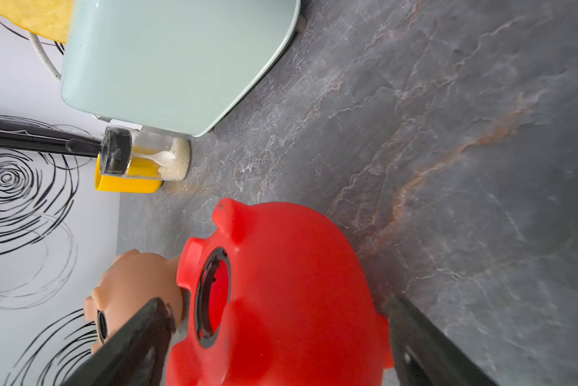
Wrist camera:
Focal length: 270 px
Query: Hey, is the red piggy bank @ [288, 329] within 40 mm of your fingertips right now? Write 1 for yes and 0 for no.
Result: 1
